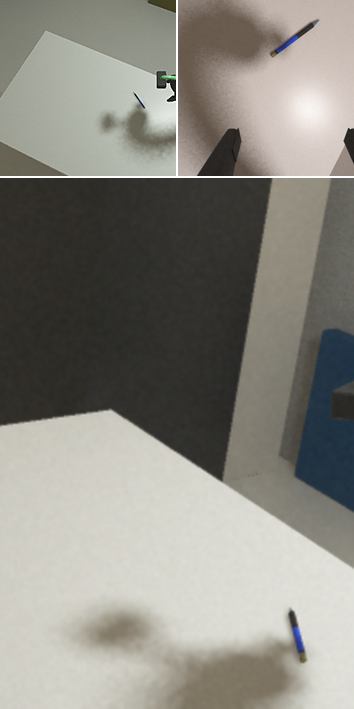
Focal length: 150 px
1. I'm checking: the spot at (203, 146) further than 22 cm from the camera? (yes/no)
yes
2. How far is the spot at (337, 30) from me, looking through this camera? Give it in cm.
22.5 cm
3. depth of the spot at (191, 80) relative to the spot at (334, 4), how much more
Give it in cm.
4.3 cm
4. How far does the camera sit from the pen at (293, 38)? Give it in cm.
22.7 cm
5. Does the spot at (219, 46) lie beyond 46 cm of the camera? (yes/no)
no
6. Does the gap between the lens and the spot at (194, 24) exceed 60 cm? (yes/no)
no
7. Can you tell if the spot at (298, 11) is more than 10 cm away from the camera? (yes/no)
yes
